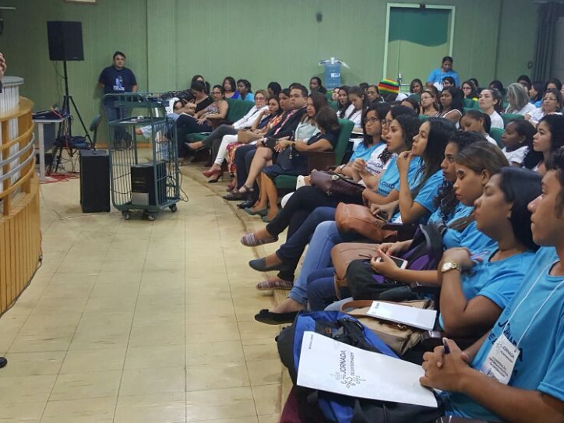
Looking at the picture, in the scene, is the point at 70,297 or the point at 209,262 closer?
the point at 70,297

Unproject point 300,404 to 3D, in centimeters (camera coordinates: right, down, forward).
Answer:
(4, 43, 155)

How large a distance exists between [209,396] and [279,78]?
899cm

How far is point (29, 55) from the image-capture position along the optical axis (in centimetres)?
1061

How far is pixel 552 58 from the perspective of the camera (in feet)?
38.2

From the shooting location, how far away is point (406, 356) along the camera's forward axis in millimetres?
1882

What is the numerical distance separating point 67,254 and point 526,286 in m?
3.74

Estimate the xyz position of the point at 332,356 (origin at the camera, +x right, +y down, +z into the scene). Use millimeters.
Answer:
(120, 345, 1665)

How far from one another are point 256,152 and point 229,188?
30.4 inches

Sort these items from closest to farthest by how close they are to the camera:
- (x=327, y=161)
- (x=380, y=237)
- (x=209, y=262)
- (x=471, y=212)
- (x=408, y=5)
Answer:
(x=471, y=212) → (x=380, y=237) → (x=209, y=262) → (x=327, y=161) → (x=408, y=5)

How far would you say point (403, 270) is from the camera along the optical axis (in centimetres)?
232

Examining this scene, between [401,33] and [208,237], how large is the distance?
728 centimetres

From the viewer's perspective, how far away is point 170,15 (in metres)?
10.8

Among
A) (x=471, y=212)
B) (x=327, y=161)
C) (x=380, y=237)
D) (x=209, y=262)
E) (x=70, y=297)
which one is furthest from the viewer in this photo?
(x=327, y=161)

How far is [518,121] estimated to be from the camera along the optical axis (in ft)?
13.9

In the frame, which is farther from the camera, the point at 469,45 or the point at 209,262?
the point at 469,45

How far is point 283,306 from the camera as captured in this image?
341cm

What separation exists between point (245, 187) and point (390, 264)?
13.5ft

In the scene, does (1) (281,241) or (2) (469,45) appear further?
(2) (469,45)

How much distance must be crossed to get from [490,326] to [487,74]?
10.6 metres

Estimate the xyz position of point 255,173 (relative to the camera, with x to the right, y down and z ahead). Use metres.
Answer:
(-0.23, -0.35, 6.37)

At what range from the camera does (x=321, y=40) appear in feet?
36.8

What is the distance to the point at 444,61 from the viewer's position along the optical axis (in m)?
10.5
